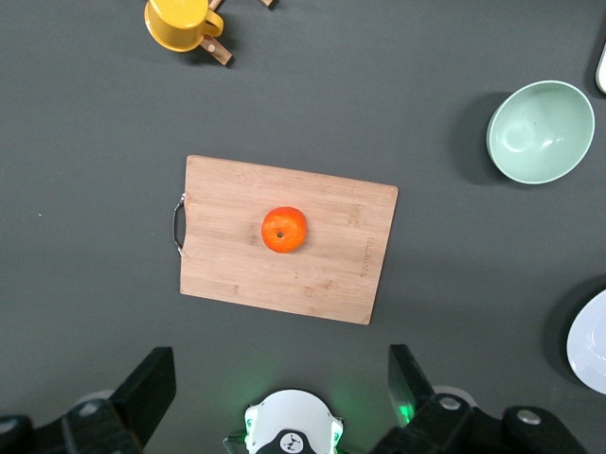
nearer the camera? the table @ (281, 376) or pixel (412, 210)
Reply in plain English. Weighing the table @ (281, 376) against pixel (412, 210) for camera distance, the nearer is pixel (412, 210).
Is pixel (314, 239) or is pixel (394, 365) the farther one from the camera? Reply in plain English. Between pixel (394, 365) and pixel (314, 239), the one that lies farther from the camera is pixel (314, 239).
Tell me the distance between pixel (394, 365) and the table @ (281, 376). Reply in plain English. The straight-line distance between pixel (394, 365) and the table @ (281, 376) is 0.588 meters.
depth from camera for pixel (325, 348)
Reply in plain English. Measured from the camera, pixel (325, 348) is 0.657 meters away.
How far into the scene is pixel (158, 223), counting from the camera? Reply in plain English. Looking through the camera, pixel (158, 223) is about 0.616 meters away.
